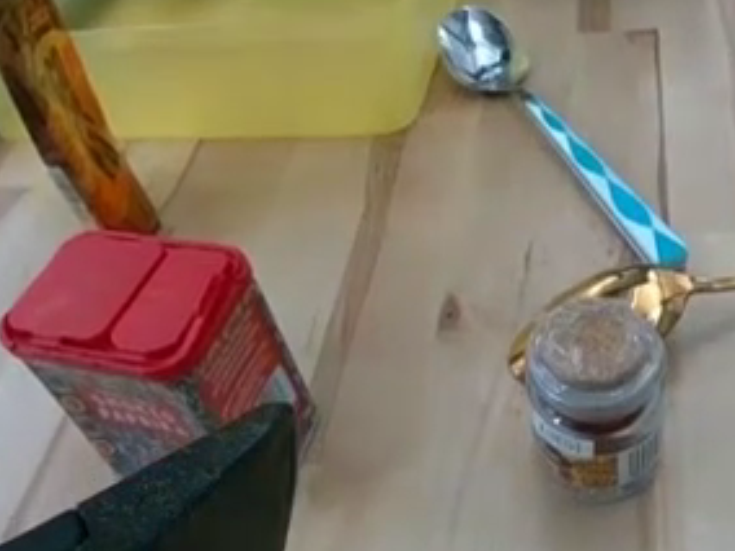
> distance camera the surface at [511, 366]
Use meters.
That's 0.295 m.
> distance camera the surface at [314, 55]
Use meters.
That's 0.384 m.
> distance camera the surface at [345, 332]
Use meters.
That's 0.326 m.
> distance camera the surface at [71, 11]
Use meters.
That's 0.540 m.
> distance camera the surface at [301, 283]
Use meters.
That's 0.351 m.
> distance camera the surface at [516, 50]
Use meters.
That's 0.415 m.
